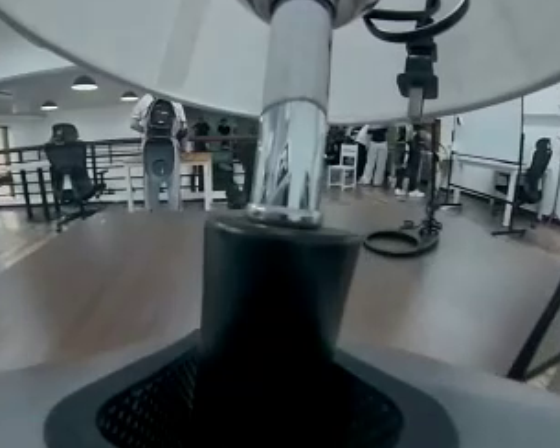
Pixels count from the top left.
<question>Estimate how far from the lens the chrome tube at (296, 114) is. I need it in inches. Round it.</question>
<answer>Looks like 3 in.</answer>
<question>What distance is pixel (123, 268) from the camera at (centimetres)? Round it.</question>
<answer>Somewhere near 47 cm.</answer>
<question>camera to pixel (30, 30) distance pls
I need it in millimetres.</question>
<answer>Roughly 82 mm.</answer>
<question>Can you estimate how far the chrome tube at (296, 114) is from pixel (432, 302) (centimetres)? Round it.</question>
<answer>Straight line: 43 cm.</answer>
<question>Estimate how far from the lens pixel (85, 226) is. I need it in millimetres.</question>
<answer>Close to 682 mm.</answer>
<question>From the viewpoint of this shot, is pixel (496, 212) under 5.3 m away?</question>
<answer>yep</answer>
